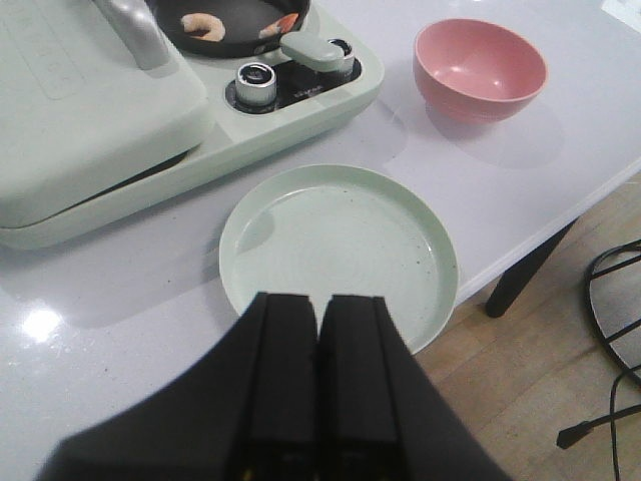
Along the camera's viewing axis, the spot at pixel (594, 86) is 59 centimeters out.
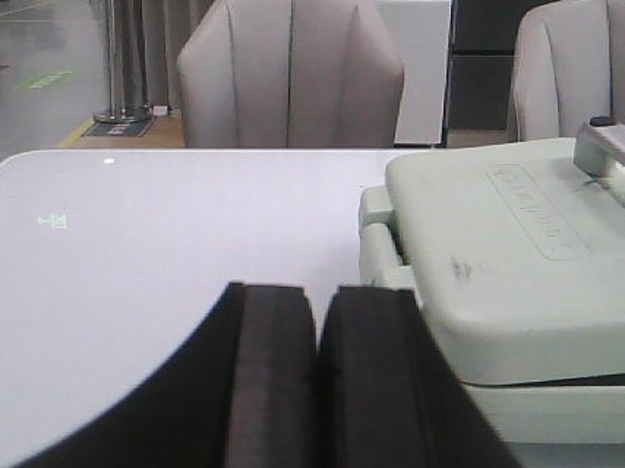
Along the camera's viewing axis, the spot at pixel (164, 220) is 72 centimeters out.
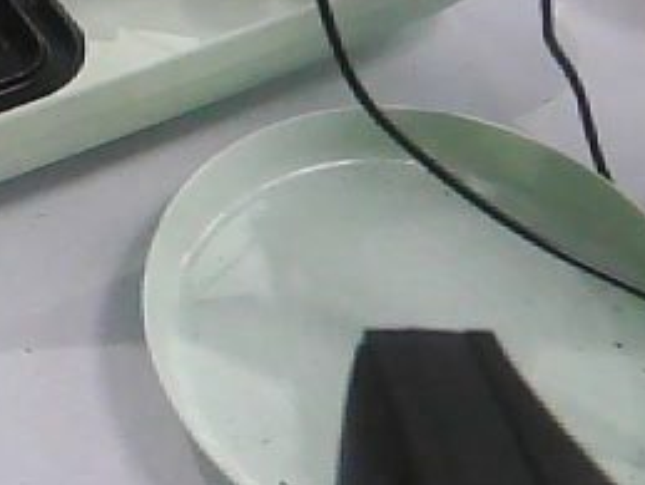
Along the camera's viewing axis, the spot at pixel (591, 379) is 42 centimeters out.
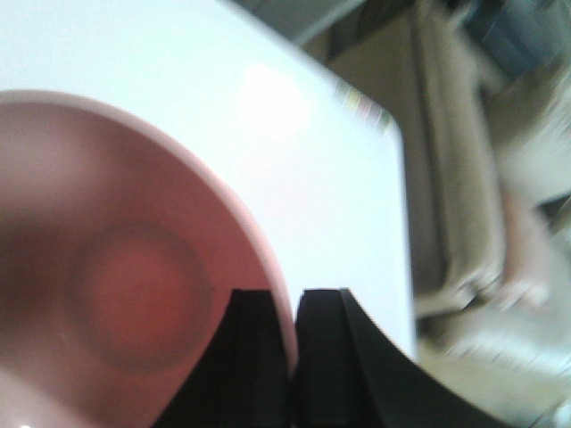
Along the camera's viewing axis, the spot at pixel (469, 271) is 98 centimeters out.
